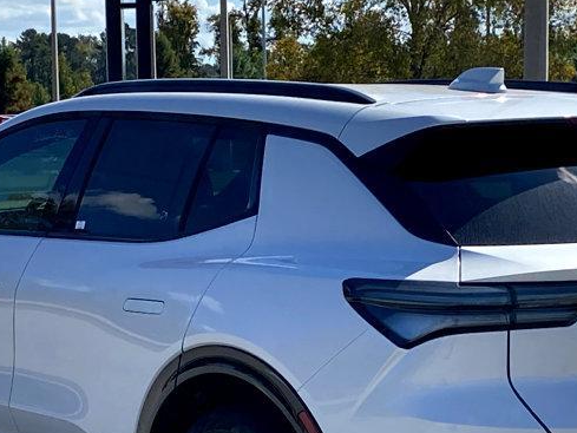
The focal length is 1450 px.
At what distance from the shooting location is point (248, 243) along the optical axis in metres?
4.44

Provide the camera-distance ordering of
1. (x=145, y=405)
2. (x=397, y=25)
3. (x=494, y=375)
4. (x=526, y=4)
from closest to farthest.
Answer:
(x=494, y=375) < (x=145, y=405) < (x=526, y=4) < (x=397, y=25)

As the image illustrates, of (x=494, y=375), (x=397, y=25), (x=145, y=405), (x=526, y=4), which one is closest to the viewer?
(x=494, y=375)

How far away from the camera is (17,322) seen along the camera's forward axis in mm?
5176

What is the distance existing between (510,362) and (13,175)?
8.37 ft

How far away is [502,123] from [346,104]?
54cm

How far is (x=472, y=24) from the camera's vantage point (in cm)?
2989

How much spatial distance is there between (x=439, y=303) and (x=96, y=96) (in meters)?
2.19

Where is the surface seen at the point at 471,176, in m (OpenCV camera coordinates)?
(0.52, -0.11, 4.16)

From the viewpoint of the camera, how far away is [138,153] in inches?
200

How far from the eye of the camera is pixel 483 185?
4129 mm

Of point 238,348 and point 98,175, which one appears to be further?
point 98,175

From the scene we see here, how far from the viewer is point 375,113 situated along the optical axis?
439cm

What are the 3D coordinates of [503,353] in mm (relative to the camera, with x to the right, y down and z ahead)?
(555, 353, 3735)

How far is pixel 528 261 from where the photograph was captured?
3.82 metres

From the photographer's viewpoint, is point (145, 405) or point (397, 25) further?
point (397, 25)

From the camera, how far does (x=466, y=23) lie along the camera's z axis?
2986 centimetres

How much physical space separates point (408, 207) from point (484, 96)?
2.85 ft

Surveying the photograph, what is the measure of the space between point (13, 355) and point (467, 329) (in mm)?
2071

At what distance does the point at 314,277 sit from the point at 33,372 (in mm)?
1438

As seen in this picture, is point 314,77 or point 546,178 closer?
point 546,178

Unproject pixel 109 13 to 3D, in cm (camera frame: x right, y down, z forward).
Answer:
(-423, -478, 3485)

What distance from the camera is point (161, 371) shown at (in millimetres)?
4519
